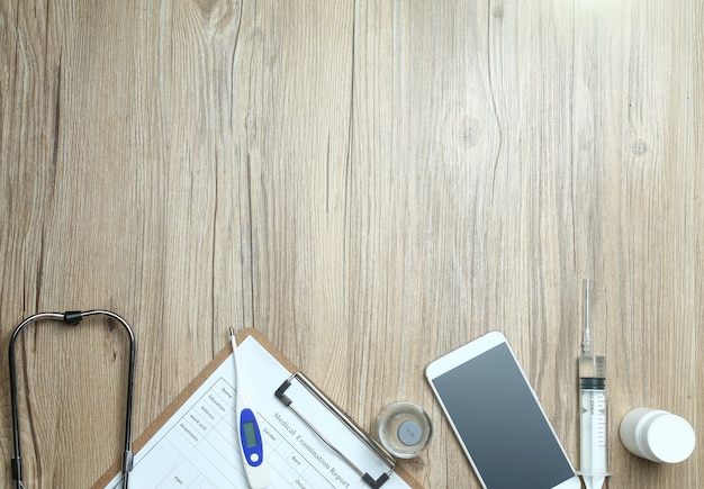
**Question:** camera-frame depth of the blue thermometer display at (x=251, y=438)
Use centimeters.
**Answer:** 79.9

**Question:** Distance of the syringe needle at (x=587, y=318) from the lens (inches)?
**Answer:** 32.3

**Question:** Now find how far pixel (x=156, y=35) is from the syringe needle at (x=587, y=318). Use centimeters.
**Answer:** 42.6

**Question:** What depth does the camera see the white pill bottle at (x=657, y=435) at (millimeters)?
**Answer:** 782

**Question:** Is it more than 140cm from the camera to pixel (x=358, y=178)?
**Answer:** no

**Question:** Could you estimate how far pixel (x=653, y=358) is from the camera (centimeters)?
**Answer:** 82.6

